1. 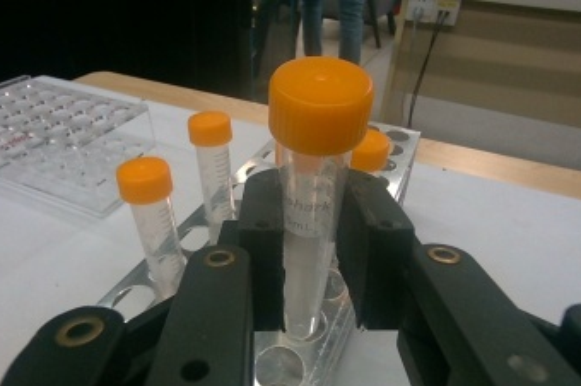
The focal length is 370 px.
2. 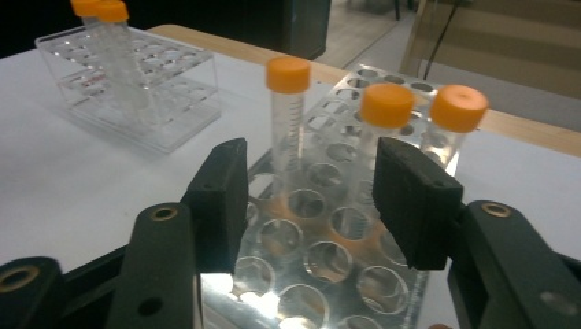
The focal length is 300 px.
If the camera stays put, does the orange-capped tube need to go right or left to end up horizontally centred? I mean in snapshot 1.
Right.
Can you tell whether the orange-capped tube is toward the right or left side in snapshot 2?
Right.
